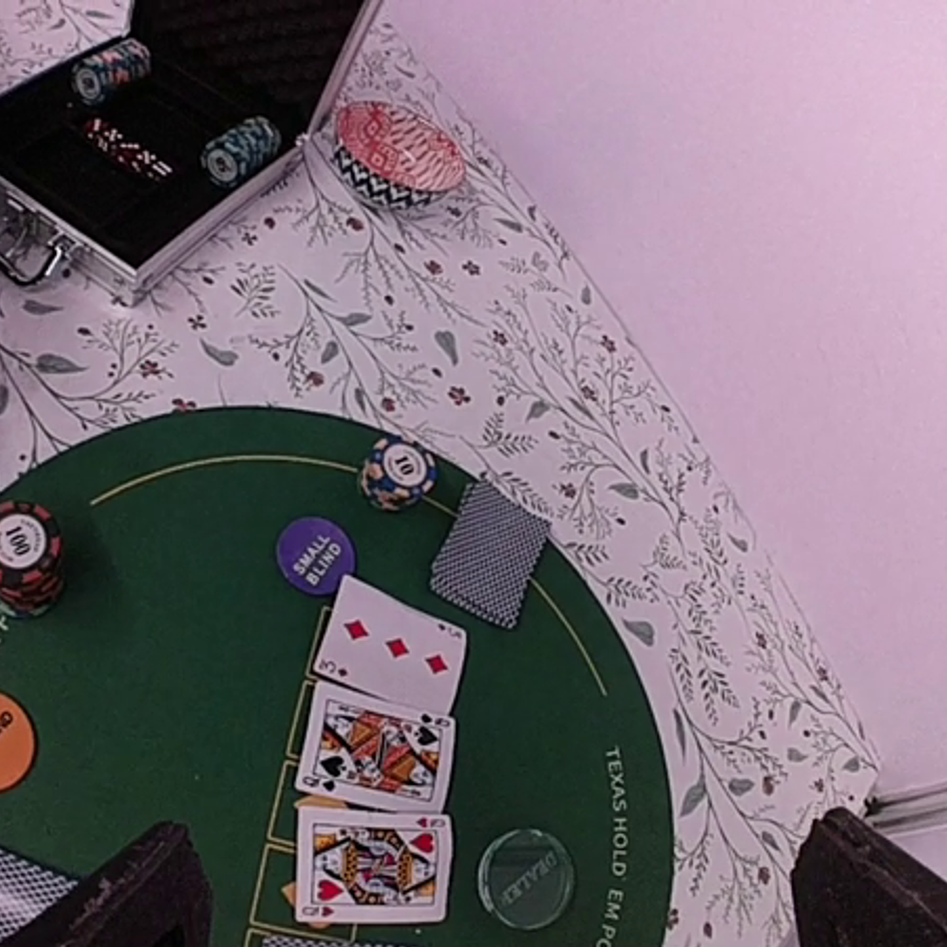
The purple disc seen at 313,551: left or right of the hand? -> Left!
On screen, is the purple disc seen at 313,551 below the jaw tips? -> No.
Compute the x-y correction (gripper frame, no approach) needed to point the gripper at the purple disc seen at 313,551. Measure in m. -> In the gripper frame, pointing the fingers straight at the purple disc seen at 313,551 calls for a shift of 0.102 metres left and 0.109 metres down.
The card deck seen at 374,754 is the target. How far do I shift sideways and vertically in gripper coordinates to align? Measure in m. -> Aligning the claw with the card deck seen at 374,754 in the gripper frame takes 0.063 metres left and 0.191 metres down.
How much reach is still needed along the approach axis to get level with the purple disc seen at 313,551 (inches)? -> 11.3 inches or so.
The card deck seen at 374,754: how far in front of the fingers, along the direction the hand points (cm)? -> Roughly 20.9 centimetres.
